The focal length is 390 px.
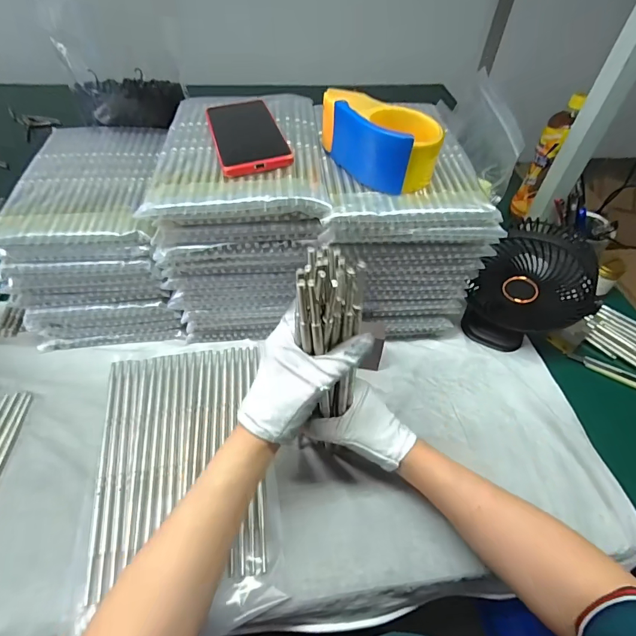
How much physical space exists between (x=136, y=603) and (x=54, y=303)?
0.37 meters

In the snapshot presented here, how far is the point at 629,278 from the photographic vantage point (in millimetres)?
1306

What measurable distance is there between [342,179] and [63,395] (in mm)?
422

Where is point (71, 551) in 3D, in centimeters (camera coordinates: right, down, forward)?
(-23.0, 21.7, 36.5)

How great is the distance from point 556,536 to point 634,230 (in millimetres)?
1482

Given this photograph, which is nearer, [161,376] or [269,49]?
[161,376]

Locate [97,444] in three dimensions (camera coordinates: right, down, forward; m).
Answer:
(-0.245, 0.140, 0.436)

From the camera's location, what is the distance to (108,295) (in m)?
0.49

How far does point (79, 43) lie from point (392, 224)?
1.615 ft

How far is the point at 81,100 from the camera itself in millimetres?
601

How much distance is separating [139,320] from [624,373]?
0.66 meters

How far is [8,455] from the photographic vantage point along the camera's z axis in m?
0.43

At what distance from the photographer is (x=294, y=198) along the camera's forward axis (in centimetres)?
38.4

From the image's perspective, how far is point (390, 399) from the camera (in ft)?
1.64

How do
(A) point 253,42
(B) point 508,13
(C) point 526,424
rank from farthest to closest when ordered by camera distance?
(A) point 253,42 → (B) point 508,13 → (C) point 526,424

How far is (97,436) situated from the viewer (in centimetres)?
44.3

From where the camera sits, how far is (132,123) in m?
0.60

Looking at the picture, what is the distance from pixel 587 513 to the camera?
1.359 ft

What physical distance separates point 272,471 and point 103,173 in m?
0.42

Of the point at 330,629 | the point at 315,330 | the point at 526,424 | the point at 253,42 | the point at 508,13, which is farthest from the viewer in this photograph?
the point at 253,42

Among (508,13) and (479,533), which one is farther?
(508,13)

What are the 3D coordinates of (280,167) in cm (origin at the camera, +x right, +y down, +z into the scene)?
(-3.9, -15.9, 41.3)

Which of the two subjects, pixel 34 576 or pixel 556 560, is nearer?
pixel 556 560
